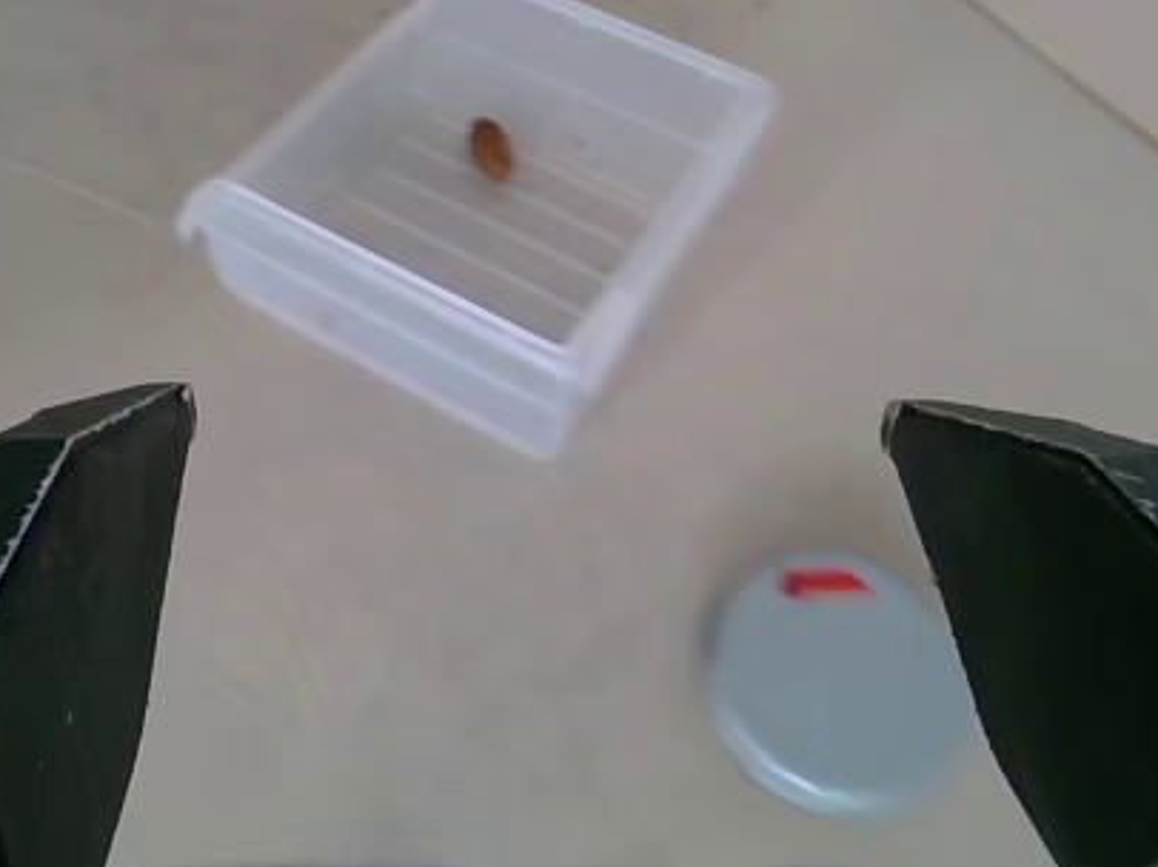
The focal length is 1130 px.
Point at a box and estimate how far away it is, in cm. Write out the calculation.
Pixel: (489, 192)
Edges: (357, 363), (575, 1)
Apparent size = √((575 - 357)² + (363 - 1)²) = 423 px
Actual size ≈ 10.7 cm
Distance from the camera = focal length · actual size / apparent size = 1130 · 10.7 / 423 = 28.6 cm
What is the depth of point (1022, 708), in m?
0.08
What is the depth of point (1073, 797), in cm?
7.7
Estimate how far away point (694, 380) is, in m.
0.27
